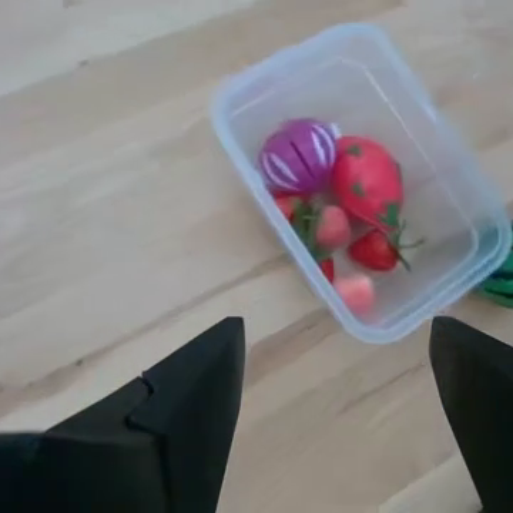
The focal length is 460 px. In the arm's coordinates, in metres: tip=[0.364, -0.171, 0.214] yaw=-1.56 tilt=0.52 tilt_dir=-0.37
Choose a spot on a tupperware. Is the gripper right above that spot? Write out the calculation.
Tupperware: at (465, 193)
Spot straight below the gripper: (250, 330)
Gap right in the picture ≈ 0.125 m
Gap up in the picture ≈ 0.085 m
Picture right, in the arm's axes = (cos(yaw), sin(yaw)) = (cos(-1.56), sin(-1.56)) = (0.011, -1.000)
Picture up, in the arm's axes = (-sin(yaw), cos(yaw)) = (1.000, 0.011)
Move = gap right · picture right + gap up · picture up = 0.125 · (0.011, -1.000) + 0.085 · (1.000, 0.011) = (0.086, -0.124) m
Target = tip + move = (0.364, -0.171) + (0.086, -0.124) = (0.450, -0.295) m
Distance to move = √(0.086² + (-0.124)²) = 0.151 m
Lined up (within 0.02 m)? 0.151 ≥ 0.02, so no
